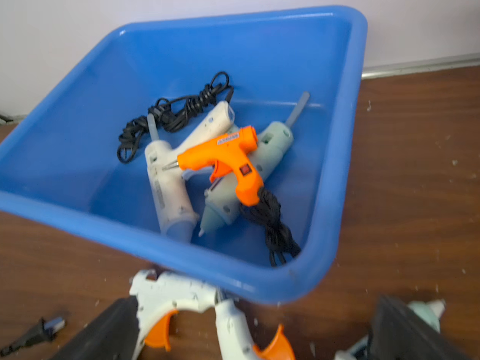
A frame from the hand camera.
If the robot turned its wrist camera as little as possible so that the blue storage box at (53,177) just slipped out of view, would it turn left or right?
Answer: right
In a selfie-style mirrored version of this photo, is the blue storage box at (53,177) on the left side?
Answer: no
